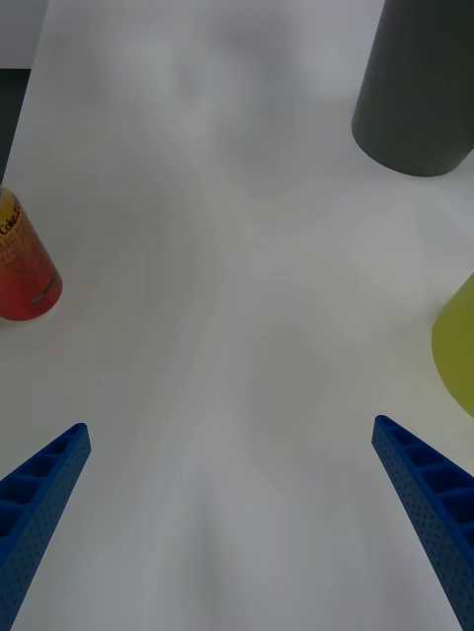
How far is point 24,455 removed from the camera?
0.314m

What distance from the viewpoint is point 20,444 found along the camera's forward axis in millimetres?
318

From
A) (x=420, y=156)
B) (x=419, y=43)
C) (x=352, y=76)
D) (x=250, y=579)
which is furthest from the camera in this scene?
(x=352, y=76)

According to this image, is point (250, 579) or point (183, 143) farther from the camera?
point (183, 143)

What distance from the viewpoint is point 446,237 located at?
0.475 metres

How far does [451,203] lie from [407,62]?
182 millimetres

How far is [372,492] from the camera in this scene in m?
0.327

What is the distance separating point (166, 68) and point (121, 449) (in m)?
0.560

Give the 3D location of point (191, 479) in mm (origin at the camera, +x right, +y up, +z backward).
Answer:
(-34, -131, -315)

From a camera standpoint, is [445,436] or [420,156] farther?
[420,156]

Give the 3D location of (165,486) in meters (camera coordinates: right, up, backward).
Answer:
(-0.054, -0.135, -0.310)

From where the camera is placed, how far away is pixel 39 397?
0.337 m

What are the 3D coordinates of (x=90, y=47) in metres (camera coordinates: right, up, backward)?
(-0.225, 0.429, -0.606)

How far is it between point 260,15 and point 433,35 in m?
0.434

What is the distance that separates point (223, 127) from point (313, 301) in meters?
0.289

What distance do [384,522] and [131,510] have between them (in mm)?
206

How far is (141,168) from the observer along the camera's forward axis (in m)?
0.483

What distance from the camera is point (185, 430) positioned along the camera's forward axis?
33.3 cm

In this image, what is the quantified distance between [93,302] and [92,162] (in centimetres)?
20.6

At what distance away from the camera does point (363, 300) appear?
16.49 inches

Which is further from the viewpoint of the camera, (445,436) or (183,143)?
(183,143)

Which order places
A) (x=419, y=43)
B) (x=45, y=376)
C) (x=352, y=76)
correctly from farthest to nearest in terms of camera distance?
(x=352, y=76), (x=419, y=43), (x=45, y=376)

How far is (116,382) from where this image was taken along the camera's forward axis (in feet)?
1.144
